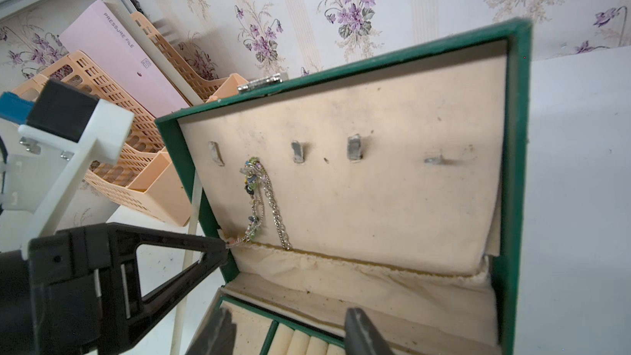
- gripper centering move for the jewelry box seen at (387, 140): right 2.2 inches, then up 1.5 inches
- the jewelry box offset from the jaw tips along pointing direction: 2.9 inches
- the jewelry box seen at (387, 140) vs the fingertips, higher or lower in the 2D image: higher
